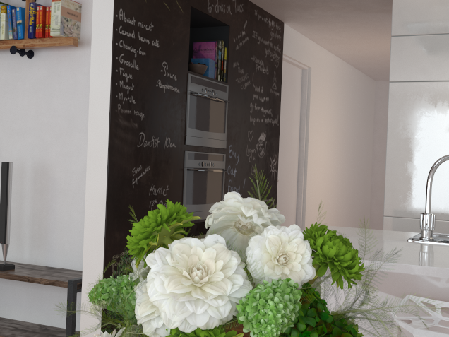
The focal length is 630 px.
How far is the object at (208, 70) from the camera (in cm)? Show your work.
Edge pixels: (190, 70), (215, 70)
Real size ≈ 17.5 cm
Apparent size = 215 - 190 = 25 px
Distance = focal length * real size / apparent size = 630 * 17.5 / 25 = 441.0 cm
